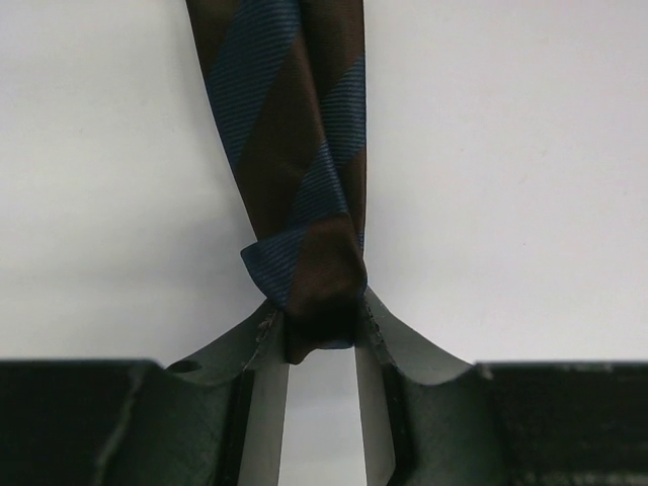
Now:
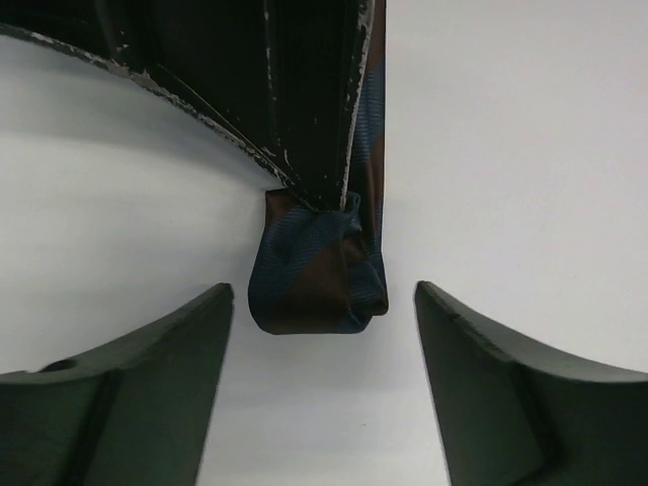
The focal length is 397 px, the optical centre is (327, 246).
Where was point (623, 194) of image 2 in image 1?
[612, 30]
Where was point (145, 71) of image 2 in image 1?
moved
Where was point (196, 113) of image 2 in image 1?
moved
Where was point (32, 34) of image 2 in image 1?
moved
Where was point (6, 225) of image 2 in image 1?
out of view
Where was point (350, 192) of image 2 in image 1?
moved
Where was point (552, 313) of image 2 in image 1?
[524, 211]
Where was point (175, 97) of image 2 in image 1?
moved
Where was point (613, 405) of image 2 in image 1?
on the gripper
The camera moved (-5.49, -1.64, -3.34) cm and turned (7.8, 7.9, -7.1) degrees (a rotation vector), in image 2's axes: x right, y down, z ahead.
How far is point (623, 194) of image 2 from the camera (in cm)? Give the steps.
In image 1: (612, 30)
Lens distortion: small
With the camera's turn undone = (612, 30) rotated by (-7.8, -7.9, 7.1) degrees = (542, 138)
Disparity in x = 542 − 623 = -81 px
Pixels from centre = 542 − 327 = 215 px
Depth = (focal length × move right − pixels from centre × move ahead) ÷ disparity = (397 × (-5.49) − 215 × (-3.34)) ÷ (-81) = (-2179.53 − (-718.1)) ÷ (-81) = -1461.43 ÷ (-81) = 18.0 cm
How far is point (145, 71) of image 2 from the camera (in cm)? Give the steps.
In image 1: it moved, so can't triangulate
Estimated depth ≈ 10.3 cm
